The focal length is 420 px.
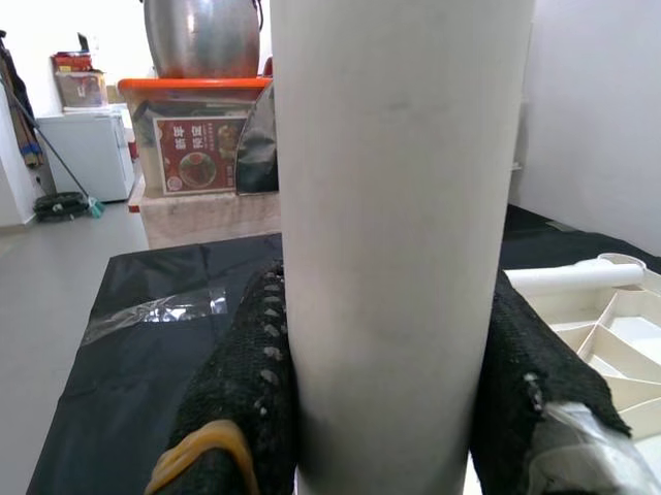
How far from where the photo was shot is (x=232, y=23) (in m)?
1.073

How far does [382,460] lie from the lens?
6.3 centimetres

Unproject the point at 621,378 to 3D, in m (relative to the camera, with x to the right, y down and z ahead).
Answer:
(0.269, 0.125, 0.392)

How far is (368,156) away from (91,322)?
591 millimetres

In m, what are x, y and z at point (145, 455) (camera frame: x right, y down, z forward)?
(-0.158, 0.174, 0.346)

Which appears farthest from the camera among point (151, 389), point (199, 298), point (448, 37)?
point (199, 298)

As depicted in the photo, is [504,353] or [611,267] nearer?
[504,353]

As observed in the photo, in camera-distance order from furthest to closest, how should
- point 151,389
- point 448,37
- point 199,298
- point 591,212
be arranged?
point 591,212
point 199,298
point 151,389
point 448,37

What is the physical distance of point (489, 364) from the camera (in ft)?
0.214

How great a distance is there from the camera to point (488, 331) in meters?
0.067

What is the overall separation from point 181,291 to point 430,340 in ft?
1.981

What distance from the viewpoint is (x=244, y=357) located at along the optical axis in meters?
0.062

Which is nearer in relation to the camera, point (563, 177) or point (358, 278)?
point (358, 278)

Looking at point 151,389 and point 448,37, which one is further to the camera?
point 151,389

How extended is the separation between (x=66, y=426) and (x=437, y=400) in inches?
17.05

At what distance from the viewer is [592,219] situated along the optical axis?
32.80 inches

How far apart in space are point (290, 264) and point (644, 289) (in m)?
0.635

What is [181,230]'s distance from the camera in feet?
3.612

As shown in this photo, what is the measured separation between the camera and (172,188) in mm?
1107

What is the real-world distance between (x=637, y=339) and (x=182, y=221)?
985 millimetres

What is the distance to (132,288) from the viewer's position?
62.0cm

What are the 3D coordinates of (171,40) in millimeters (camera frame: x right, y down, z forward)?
(-417, -528, 1060)
